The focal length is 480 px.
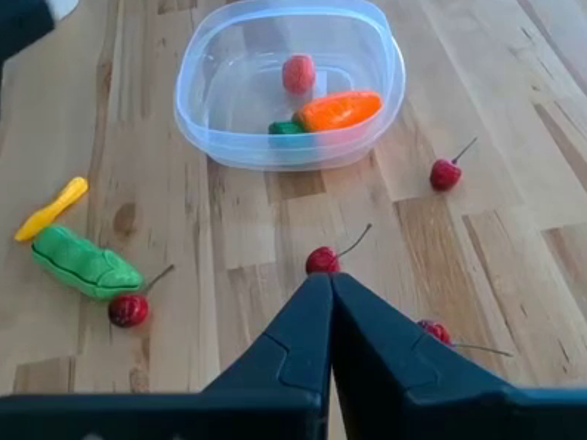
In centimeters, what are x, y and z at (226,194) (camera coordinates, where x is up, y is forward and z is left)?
(2.0, 37.4, 5.2)

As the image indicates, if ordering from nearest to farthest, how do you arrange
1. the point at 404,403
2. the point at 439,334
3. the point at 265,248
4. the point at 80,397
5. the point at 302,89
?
the point at 80,397
the point at 404,403
the point at 439,334
the point at 265,248
the point at 302,89

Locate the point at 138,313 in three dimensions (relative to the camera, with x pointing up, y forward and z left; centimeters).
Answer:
(-6.1, 31.3, 10.1)

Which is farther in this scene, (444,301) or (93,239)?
(93,239)

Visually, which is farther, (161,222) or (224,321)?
(161,222)

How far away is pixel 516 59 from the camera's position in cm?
43.0

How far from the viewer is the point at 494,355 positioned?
28.8cm

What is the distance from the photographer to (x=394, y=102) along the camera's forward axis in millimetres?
363

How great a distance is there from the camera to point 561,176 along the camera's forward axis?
0.35m

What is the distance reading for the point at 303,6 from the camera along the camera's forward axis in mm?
426

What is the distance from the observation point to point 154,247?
0.35 meters

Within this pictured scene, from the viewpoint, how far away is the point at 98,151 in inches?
16.32

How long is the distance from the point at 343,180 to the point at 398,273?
0.284 ft

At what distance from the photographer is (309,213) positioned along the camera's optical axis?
35.6cm

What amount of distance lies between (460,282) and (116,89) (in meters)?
0.36

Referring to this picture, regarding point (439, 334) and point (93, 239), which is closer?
point (439, 334)

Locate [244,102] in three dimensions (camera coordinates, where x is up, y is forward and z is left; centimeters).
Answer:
(10.4, 42.4, 4.4)

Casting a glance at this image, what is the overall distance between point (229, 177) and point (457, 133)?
185 millimetres

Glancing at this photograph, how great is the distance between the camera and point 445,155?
37.4 centimetres

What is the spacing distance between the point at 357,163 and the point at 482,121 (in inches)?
4.34

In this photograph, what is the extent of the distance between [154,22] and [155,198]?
0.25 m

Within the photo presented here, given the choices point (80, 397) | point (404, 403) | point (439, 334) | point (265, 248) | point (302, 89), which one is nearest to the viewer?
point (80, 397)

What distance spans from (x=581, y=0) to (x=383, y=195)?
1.026 feet
